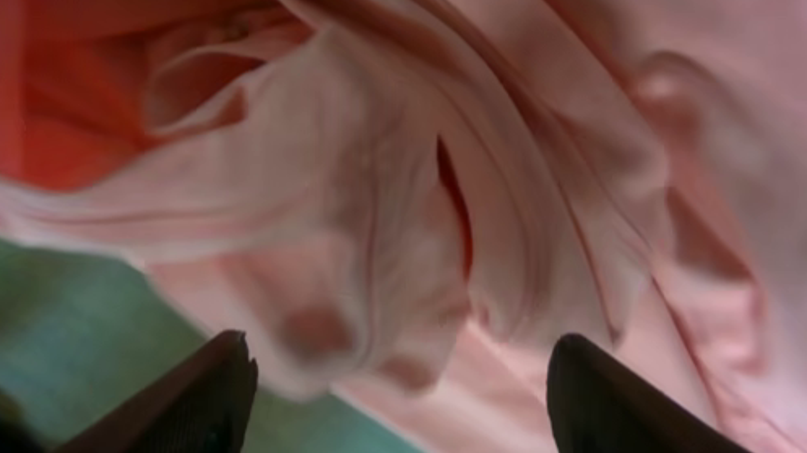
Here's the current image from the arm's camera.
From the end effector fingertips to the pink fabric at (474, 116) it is 5.2cm.
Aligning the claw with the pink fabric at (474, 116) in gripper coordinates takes 1.6cm right and 3.3cm up.
